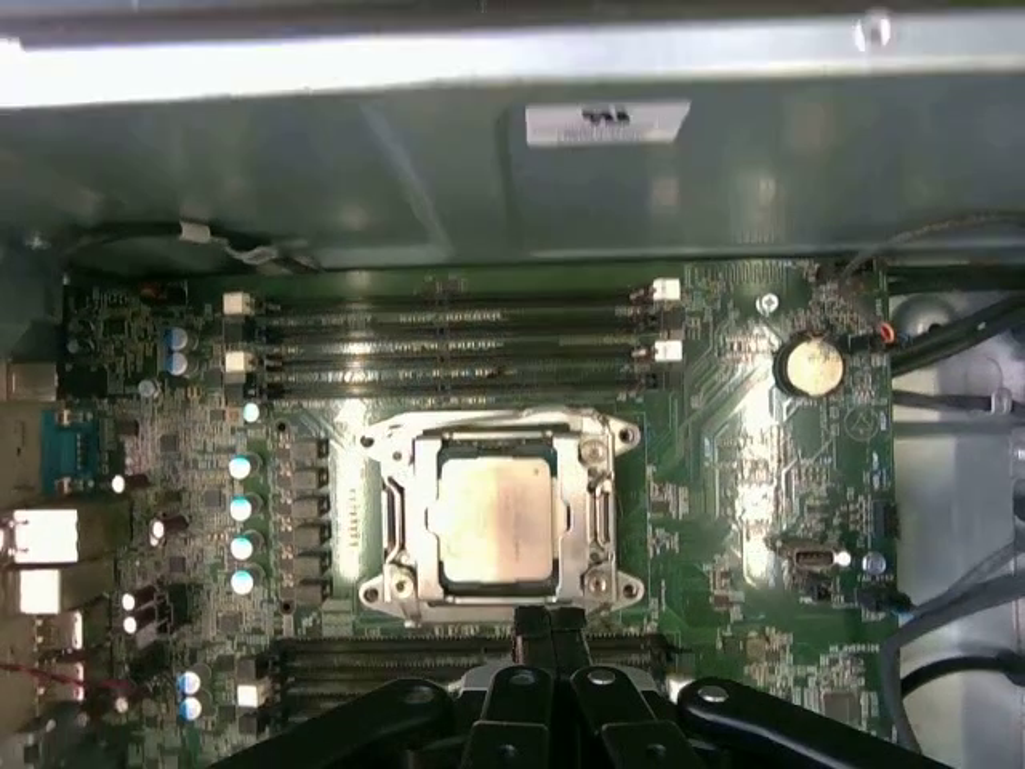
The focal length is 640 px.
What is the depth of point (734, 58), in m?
0.083
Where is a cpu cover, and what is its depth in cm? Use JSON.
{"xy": [596, 516], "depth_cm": 22.4}
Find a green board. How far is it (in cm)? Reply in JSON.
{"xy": [755, 465], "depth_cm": 22.8}
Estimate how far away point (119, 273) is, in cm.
21.1
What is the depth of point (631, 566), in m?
0.229
